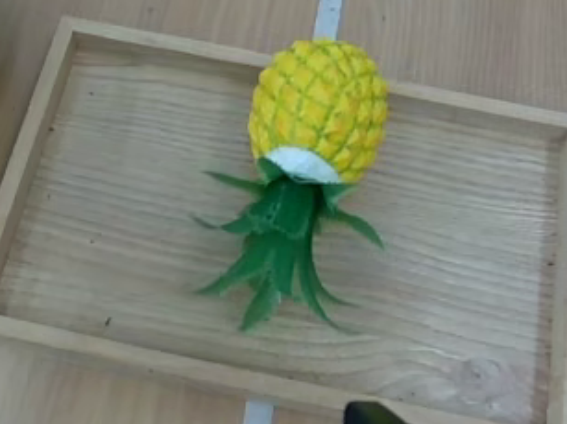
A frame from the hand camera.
Q: What's the depth to the spot at 281,275? Tell me briefly.
A: It's 279 millimetres away.
Q: From where this photo was taken, how far away is the tray located at 460,325? Tell me briefly.
A: The tray located at 460,325 sits about 324 millimetres away.
Q: how far apart the pineapple located at 316,109 and the tray located at 460,325
Tell me briefly.
A: approx 117 millimetres
Q: How far from the camera would you say the pineapple located at 316,109 is? Tell me briefly.
A: It's 293 millimetres away.
Q: Distance of the spot at 506,102 relative to the spot at 409,223? Tell me briefly.
A: The distance is about 77 millimetres.
Q: does the spot at 542,24 sit closer to the lens than the spot at 200,144 does
A: no
Q: Depth estimate for the spot at 252,128, please. Tell me briefly.
A: About 311 millimetres.
Q: How far is the spot at 167,336 from me, looking through this camera? Tell me briefly.
A: Roughly 308 millimetres.
